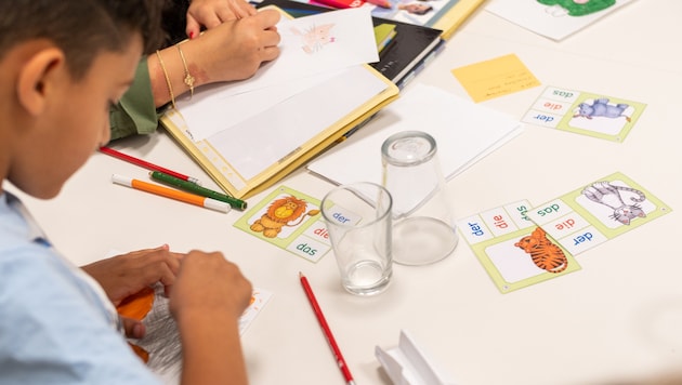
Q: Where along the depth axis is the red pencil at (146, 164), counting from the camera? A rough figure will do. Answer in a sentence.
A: The camera is separated from the red pencil at (146, 164) by 1.14m.
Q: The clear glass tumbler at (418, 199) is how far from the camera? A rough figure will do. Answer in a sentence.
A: The distance between the lens and the clear glass tumbler at (418, 199) is 1.02m.
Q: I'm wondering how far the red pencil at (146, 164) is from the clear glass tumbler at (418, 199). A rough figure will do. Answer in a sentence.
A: The clear glass tumbler at (418, 199) and the red pencil at (146, 164) sit about 0.30m from each other.
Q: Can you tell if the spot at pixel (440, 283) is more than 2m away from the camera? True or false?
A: false
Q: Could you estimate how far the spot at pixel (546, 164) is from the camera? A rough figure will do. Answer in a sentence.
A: The camera depth at the spot at pixel (546, 164) is 1.06m.
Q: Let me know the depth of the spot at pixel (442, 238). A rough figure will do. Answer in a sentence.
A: Along the camera's viewing axis, the spot at pixel (442, 238) is 1.00m out.
